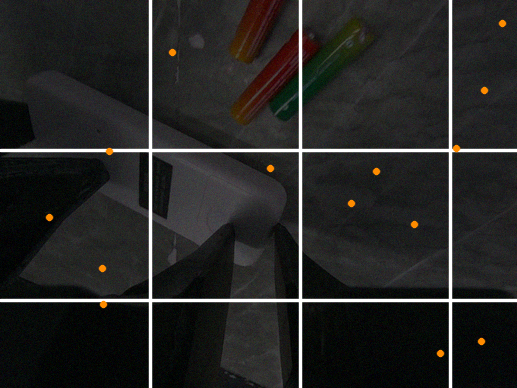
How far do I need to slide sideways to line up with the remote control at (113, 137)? Left by 6.3 centimeters
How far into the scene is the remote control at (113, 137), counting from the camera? 14.3 centimeters
